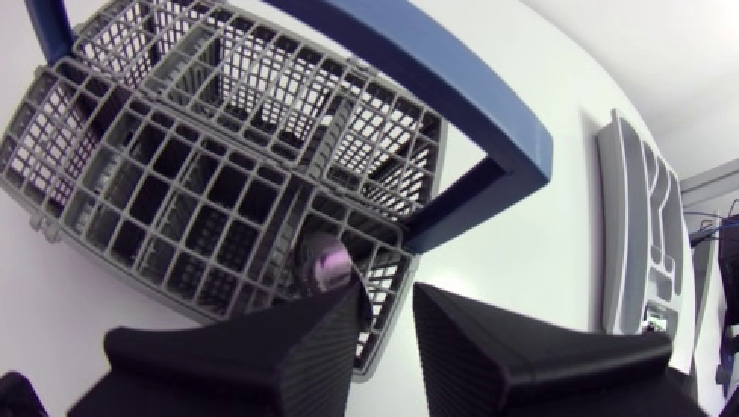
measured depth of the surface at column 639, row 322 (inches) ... 14.0
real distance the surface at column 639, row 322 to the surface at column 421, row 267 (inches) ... 14.2
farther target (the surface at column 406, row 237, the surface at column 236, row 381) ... surface at column 406, row 237
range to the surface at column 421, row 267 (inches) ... 11.5
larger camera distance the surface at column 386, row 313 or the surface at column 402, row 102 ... surface at column 402, row 102
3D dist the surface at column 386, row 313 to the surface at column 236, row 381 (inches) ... 4.6
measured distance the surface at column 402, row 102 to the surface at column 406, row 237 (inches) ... 3.0
